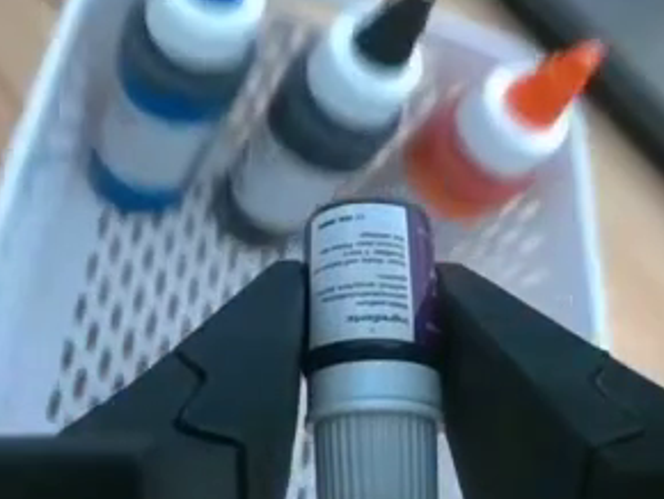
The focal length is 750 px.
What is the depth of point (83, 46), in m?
0.185
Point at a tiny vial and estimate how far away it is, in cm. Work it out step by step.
Location: (369, 296)
Opposite edges: (307, 384), (440, 384)
Span in the image = 440 - 307 = 133 px
Actual span ≈ 1.6 cm
Depth = focal length * actual span / span in the image = 750 * 1.6 / 133 = 9.0 cm
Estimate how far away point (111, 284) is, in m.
0.235
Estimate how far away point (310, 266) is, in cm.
10.1
